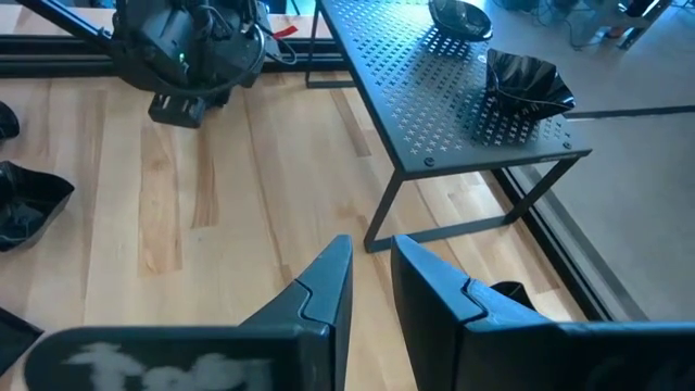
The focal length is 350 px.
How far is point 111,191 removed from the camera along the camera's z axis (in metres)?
0.406

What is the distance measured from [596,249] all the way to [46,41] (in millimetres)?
2004

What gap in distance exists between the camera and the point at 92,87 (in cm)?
49.7

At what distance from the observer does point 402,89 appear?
37.5 cm

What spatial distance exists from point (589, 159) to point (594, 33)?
156.5cm

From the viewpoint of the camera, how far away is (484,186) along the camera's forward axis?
527mm

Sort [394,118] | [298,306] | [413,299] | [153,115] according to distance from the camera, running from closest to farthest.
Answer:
[298,306], [413,299], [394,118], [153,115]

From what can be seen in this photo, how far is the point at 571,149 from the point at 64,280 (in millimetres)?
529

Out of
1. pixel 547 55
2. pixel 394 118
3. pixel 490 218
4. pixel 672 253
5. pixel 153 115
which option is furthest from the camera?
pixel 547 55

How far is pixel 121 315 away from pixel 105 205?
13.3cm

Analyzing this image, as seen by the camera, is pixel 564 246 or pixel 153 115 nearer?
pixel 153 115

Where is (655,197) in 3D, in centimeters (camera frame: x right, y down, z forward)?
(170.2, 2.4, 191.5)

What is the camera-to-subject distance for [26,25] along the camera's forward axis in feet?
1.797

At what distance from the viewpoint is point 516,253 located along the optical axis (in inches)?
18.22

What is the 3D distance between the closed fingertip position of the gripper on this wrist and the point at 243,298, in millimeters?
295

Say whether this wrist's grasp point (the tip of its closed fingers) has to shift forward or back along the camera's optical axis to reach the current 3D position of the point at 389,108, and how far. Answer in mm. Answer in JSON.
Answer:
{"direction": "forward", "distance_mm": 242}

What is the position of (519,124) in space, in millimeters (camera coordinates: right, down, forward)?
(186, -73, 376)

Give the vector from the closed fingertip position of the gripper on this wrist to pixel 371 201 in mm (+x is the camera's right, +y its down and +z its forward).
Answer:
(24, -7, 361)

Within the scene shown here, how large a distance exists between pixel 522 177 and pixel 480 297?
51.1 cm

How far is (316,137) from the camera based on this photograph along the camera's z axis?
1.713 ft

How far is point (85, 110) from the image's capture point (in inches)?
18.51

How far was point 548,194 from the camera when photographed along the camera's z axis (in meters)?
1.772

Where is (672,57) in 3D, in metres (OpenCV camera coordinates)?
(2.902, -1.203, 3.099)

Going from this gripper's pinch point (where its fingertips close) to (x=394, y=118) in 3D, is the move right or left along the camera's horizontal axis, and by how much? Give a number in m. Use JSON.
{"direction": "right", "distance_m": 0.037}

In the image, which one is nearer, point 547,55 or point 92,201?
point 92,201

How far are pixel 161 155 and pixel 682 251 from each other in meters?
2.291

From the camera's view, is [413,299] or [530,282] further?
[530,282]
